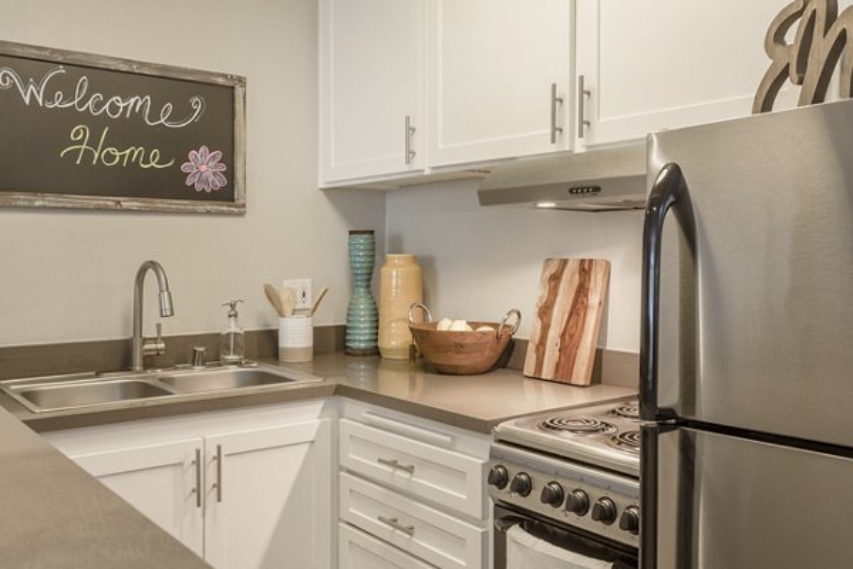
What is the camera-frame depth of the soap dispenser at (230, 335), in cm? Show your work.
Edge pixels: (232, 300), (232, 364)
Actual span across the view ≈ 21.7 cm
Span in the image = 364 − 300 = 64 px
Focal length ≈ 810 px
Distance = focal length × actual span / span in the image = 810 × 21.7 / 64 = 274.6 cm
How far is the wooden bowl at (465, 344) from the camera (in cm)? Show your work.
Edge pixels: (409, 323), (518, 329)
Actual span across the view ≈ 33.2 cm
Span in the image = √((518 − 409)² + (329 − 323)²) = 109 px
Distance = focal length × actual span / span in the image = 810 × 33.2 / 109 = 246.7 cm
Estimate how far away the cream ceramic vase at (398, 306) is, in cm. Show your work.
Edge pixels: (401, 253), (400, 359)
Actual span across the view ≈ 37.3 cm
Span in the image = √((401 − 400)² + (359 − 253)²) = 106 px
Distance = focal length × actual span / span in the image = 810 × 37.3 / 106 = 285.0 cm
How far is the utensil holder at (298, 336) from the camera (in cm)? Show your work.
Edge pixels: (295, 315), (295, 363)
Actual span across the view ≈ 16.4 cm
Span in the image = 363 − 315 = 48 px
Distance = focal length × actual span / span in the image = 810 × 16.4 / 48 = 276.7 cm
